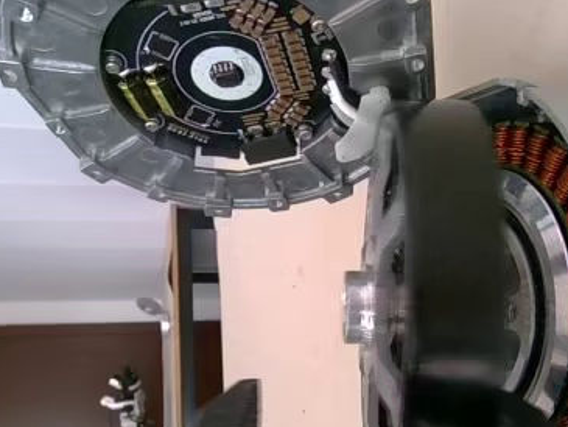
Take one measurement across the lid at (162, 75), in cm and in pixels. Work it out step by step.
Actual size ≈ 9.1 cm
Edge pixels: (0, 75), (431, 75)
Size in the image = 431 - 0 = 431 px
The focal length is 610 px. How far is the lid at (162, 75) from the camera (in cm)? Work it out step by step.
Depth = focal length · actual size / size in the image = 610 · 9.1 / 431 = 12.9 cm
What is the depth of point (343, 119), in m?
0.146
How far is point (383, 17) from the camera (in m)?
0.122
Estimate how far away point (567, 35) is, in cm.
13.1
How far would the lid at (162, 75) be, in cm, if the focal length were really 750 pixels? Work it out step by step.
Depth = focal length · actual size / size in the image = 750 · 9.1 / 431 = 15.8 cm
